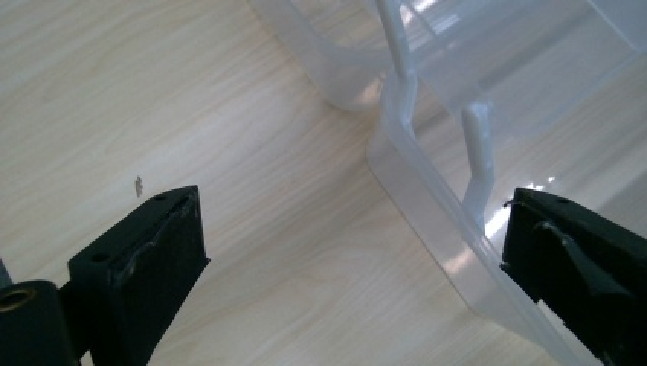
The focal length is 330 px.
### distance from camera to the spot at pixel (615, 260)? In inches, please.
2.5 in

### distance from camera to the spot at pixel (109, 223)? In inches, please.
9.8 in

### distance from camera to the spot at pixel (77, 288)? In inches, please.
2.4 in

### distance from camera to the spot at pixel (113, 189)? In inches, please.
10.0 in

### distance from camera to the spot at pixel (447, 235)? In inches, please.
10.0 in

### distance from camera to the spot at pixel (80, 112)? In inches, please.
10.4 in

